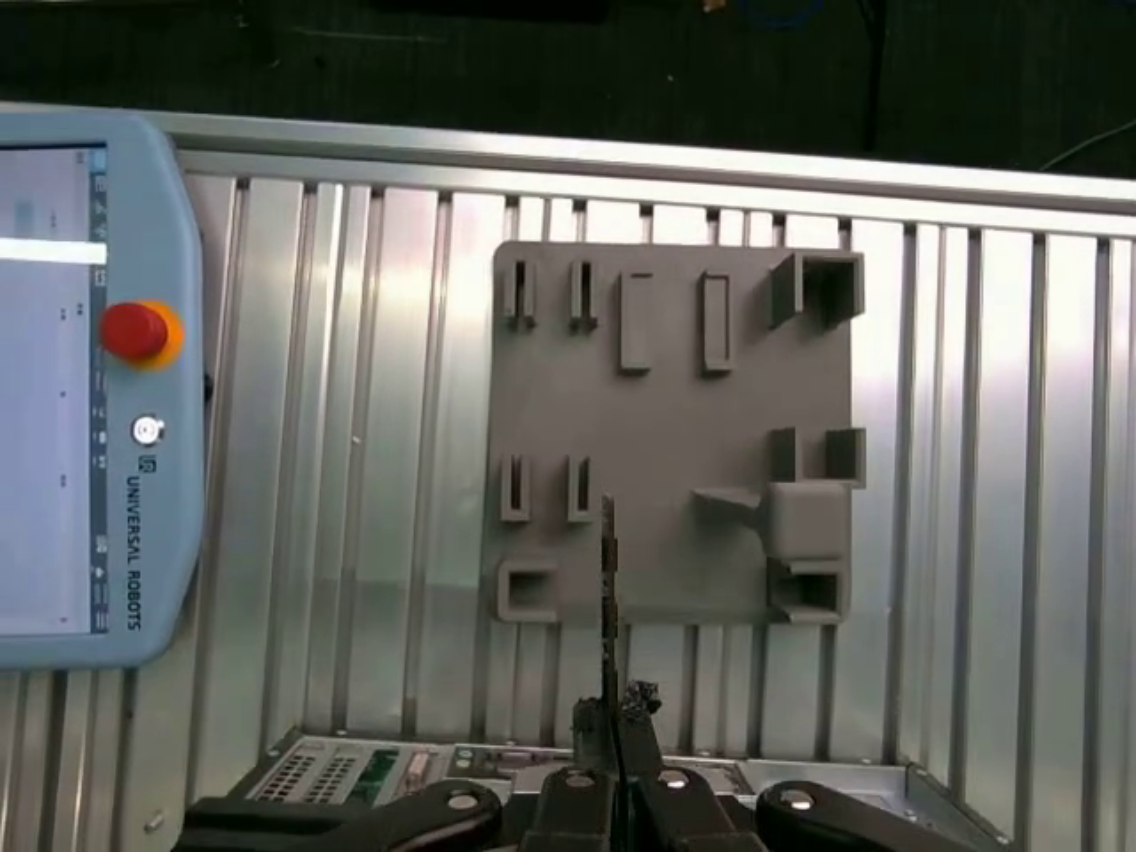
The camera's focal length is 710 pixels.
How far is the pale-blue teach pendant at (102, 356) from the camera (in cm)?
37.4
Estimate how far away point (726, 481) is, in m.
0.401
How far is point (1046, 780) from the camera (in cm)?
40.4
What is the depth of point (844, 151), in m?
1.233
